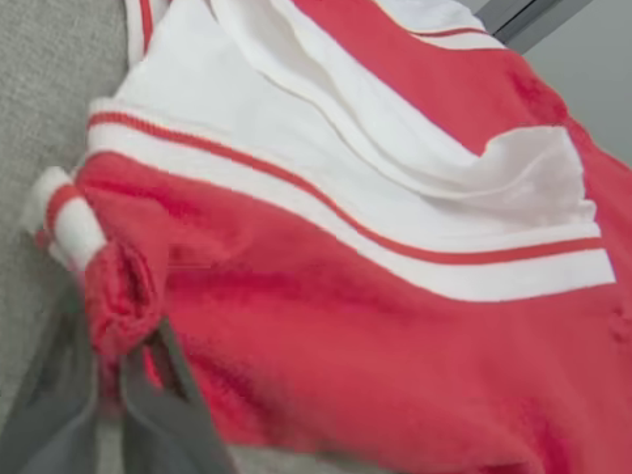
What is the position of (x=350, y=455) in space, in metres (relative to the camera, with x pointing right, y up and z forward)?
(0.007, -0.047, 0.144)

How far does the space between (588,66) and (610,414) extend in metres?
0.549

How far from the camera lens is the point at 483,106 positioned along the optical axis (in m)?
0.279

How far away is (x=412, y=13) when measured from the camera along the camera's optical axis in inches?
11.84

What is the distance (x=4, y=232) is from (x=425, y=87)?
17.8 centimetres

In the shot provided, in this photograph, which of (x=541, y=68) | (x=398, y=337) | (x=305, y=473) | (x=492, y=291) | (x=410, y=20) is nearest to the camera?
(x=305, y=473)

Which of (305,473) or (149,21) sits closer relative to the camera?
(305,473)

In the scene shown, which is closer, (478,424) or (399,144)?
(478,424)

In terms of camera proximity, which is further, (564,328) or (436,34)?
(436,34)

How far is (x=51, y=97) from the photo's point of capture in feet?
0.472

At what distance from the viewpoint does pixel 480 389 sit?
16.6 cm

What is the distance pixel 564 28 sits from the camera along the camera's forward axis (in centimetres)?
65.8

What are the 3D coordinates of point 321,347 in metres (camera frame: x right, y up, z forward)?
(0.001, -0.023, 0.140)

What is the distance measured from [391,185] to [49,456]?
13.9 centimetres

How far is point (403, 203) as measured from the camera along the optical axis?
0.186 metres

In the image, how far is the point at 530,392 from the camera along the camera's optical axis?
6.88 inches

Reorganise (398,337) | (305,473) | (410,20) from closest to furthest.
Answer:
(305,473) < (398,337) < (410,20)

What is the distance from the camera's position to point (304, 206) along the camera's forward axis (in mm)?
140

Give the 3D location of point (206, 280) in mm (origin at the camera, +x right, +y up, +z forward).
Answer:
(-22, -9, 128)

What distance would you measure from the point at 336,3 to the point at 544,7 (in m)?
0.456

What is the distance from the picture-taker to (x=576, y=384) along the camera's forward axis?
0.196 metres

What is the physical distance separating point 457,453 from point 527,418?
3.1 centimetres

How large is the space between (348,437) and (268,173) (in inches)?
2.26
